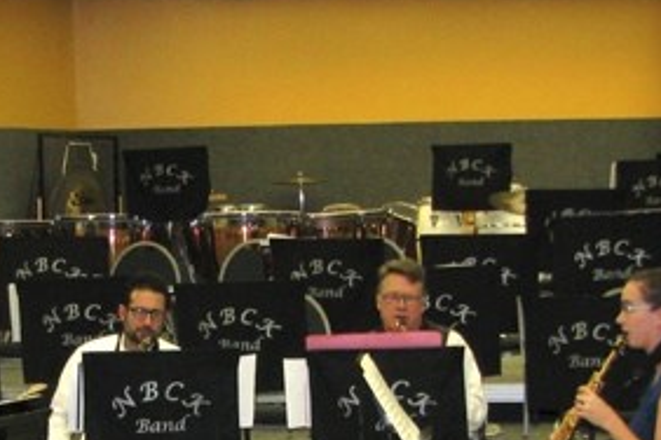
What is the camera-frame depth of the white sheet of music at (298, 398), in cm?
666.0
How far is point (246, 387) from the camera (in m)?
7.105
